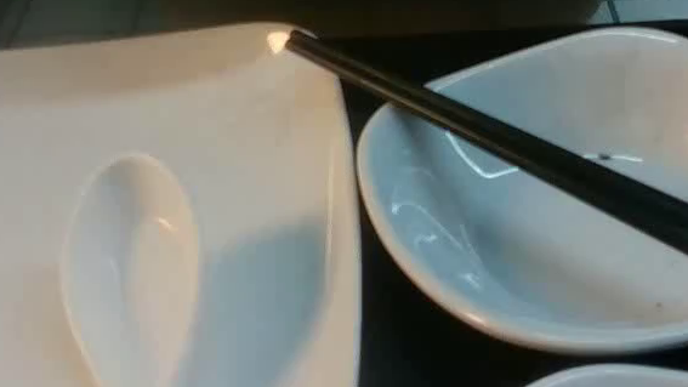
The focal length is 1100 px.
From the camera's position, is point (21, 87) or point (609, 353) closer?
point (609, 353)

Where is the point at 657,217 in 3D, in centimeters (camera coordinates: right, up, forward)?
(7.9, -0.6, 27.4)

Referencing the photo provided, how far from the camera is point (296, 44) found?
395mm

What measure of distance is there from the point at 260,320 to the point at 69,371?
0.176 ft

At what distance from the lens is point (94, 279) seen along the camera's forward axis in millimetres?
344

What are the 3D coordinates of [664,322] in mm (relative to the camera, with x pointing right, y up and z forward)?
(89, -36, 300)

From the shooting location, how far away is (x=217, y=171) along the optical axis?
37.8 centimetres

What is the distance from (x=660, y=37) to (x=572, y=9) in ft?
0.223

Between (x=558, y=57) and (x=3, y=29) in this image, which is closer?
(x=558, y=57)

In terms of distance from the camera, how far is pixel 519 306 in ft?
1.019

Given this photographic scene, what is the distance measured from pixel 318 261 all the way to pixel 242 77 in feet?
0.331

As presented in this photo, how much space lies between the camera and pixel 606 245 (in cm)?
32.9

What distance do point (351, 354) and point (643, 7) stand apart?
0.213 metres

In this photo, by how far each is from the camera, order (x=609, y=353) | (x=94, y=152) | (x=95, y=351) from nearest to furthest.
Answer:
(x=609, y=353), (x=95, y=351), (x=94, y=152)

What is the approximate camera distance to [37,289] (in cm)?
34.6

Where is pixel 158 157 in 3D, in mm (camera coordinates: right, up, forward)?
(-64, 13, 388)

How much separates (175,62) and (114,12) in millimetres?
74

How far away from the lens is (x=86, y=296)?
338 mm

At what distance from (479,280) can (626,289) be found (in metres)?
0.043

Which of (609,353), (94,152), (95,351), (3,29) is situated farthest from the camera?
(3,29)

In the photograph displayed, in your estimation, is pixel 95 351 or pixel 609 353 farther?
pixel 95 351

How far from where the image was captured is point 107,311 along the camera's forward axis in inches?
13.20

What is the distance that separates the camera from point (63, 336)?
1.084 feet
